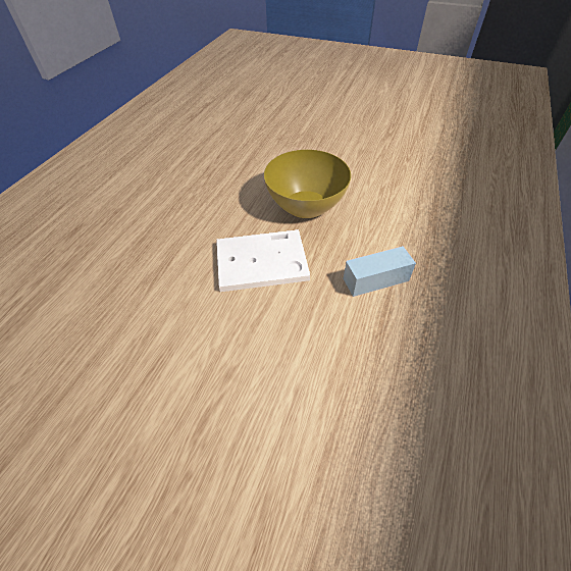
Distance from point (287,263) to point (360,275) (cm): 10 cm
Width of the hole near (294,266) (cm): 2 cm
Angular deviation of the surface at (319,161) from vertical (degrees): 19°
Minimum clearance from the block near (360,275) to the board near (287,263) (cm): 4 cm
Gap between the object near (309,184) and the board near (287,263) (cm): 2 cm
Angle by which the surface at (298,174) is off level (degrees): 56°
